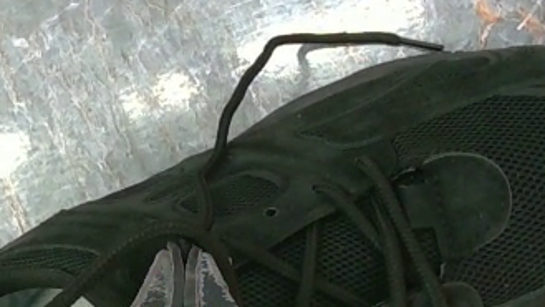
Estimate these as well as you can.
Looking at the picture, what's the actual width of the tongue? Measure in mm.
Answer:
The tongue: about 28 millimeters.
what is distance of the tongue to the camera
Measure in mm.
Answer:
Estimated at 181 millimeters.
